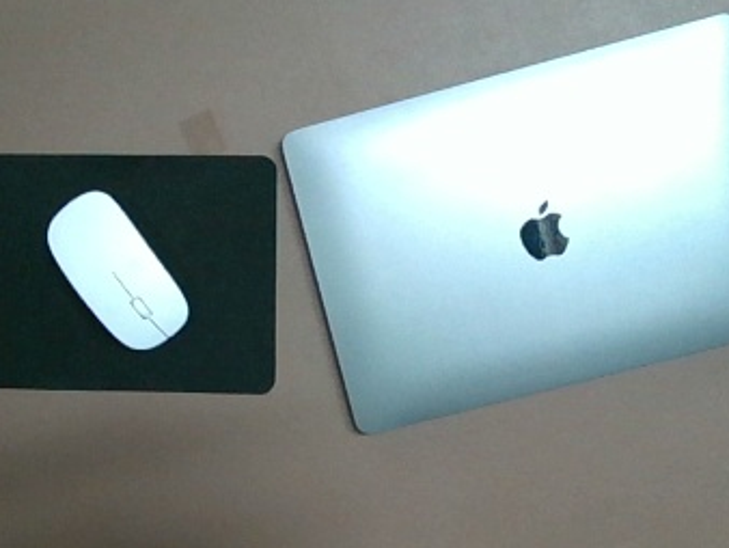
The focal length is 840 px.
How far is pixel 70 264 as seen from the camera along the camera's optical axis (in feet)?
1.778

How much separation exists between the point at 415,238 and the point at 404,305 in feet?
0.148

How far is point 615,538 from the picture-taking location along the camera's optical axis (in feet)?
1.921

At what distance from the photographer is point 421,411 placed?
1.873 ft

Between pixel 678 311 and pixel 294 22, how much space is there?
319 millimetres

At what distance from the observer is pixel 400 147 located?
22.14 inches

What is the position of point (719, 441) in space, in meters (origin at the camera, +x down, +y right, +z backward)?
(0.116, 0.243, -0.585)

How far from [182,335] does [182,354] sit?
0.044 feet

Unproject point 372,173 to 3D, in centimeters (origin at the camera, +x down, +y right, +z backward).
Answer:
(-6.5, 0.4, -56.2)

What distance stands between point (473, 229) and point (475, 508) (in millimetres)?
193

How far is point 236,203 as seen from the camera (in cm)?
56.6

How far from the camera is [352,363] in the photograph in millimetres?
568

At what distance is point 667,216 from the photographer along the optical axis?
0.571 metres

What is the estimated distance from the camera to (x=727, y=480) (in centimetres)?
58.6

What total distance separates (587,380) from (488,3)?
0.259 metres

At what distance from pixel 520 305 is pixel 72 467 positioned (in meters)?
0.332

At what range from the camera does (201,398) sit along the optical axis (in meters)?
0.571

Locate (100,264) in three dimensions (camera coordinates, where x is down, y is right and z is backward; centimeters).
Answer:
(-0.6, -17.4, -54.2)
